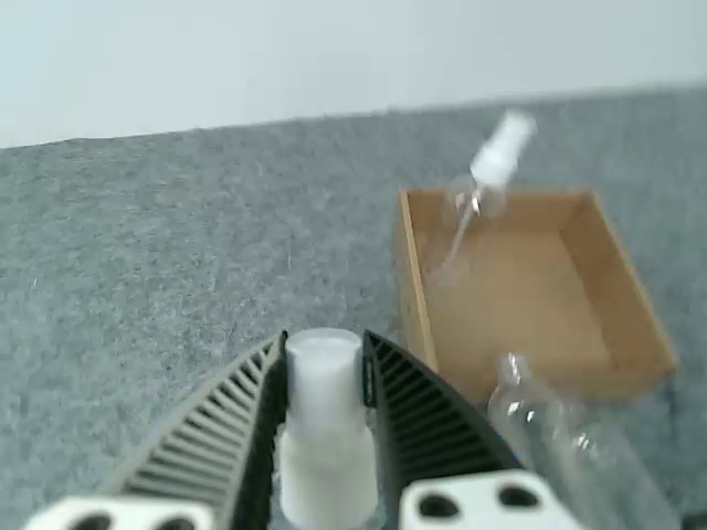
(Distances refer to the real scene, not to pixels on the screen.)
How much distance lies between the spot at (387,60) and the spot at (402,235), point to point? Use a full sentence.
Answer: The straight-line distance between the spot at (387,60) and the spot at (402,235) is 213 millimetres.
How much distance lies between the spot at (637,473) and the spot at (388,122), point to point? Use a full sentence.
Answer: The straight-line distance between the spot at (637,473) and the spot at (388,122) is 352 millimetres.
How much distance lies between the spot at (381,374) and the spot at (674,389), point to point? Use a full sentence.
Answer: The straight-line distance between the spot at (381,374) and the spot at (674,389) is 285 millimetres.
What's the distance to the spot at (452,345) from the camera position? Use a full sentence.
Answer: From the look of it, the spot at (452,345) is 353 millimetres from the camera.
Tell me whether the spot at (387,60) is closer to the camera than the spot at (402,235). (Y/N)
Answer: N
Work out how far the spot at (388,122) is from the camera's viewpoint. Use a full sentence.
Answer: In camera coordinates, the spot at (388,122) has a depth of 485 millimetres.
